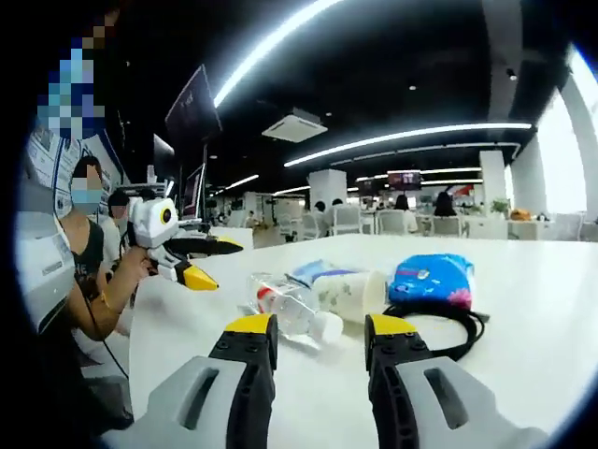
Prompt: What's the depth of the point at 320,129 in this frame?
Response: Close to 351.7 cm.

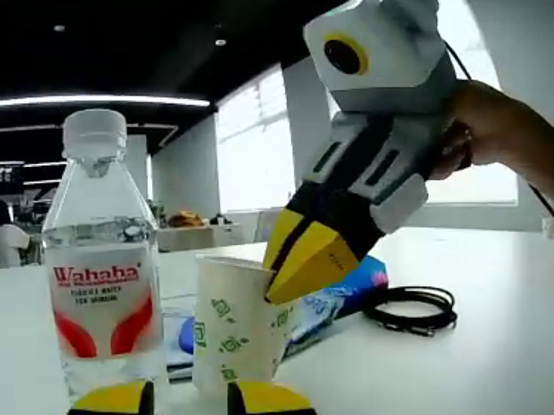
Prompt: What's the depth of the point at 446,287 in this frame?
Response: Close to 44.4 cm.

